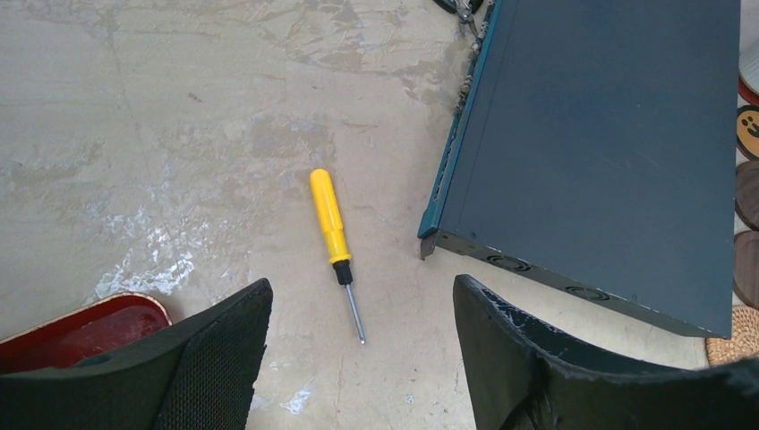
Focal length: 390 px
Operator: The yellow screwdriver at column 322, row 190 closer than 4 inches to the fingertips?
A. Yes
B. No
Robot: B
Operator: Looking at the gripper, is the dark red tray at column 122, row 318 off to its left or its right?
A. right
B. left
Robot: B
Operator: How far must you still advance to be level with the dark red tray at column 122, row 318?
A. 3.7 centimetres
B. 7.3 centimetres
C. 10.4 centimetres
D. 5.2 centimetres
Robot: D
